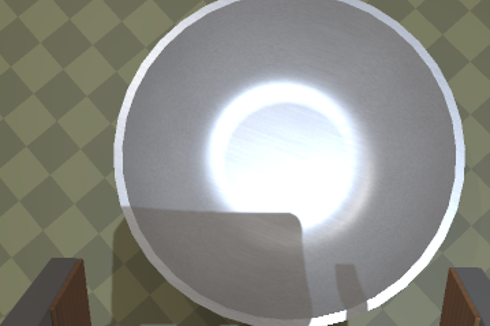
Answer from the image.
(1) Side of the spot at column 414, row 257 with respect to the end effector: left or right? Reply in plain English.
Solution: Right, as far as I can tell.
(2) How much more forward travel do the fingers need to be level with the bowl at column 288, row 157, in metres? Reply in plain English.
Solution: 0.121 metres forward.
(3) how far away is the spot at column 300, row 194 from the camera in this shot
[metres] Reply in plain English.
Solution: 0.219 metres from the camera.
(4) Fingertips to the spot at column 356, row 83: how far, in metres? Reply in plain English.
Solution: About 0.136 metres from the spot at column 356, row 83.
